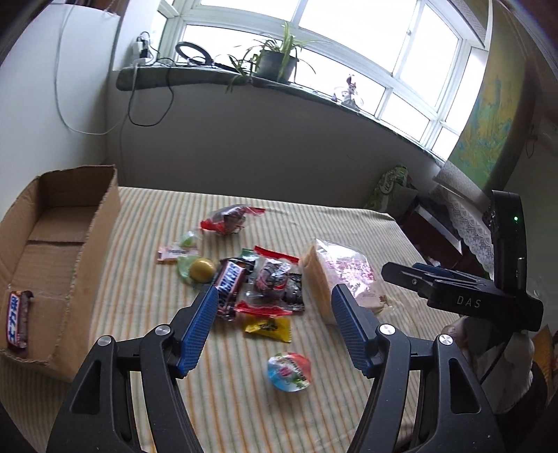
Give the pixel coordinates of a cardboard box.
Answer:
[87,251]

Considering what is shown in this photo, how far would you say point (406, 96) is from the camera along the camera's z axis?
1.294 m

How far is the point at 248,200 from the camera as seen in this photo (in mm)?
360

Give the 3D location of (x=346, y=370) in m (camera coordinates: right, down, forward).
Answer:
(0.075, 0.146, 0.181)

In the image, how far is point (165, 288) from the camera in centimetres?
19.9

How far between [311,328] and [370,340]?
163 mm

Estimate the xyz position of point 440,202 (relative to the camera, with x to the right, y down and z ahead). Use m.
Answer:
(0.992, -0.171, 0.991)

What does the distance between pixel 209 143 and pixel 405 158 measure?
85.2 centimetres

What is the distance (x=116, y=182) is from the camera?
0.219 meters

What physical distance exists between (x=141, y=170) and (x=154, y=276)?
0.596 metres

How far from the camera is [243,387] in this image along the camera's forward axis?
14.8 cm

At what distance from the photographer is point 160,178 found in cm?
66.3

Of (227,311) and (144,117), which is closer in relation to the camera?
(227,311)

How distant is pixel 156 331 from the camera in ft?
0.237

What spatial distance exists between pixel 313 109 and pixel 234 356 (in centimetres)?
71.7

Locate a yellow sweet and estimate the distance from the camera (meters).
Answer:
[268,327], 0.195 meters

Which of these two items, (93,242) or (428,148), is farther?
(428,148)

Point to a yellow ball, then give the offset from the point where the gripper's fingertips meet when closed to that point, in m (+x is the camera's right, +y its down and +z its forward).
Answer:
(202, 269), offset (-0.077, 0.006, 0.085)

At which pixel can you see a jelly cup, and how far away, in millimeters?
[289,370], 154 millimeters

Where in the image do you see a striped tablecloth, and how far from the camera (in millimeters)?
(244, 401), 138 millimeters

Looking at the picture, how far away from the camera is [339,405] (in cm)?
15.0

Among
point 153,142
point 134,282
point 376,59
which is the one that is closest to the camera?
point 134,282
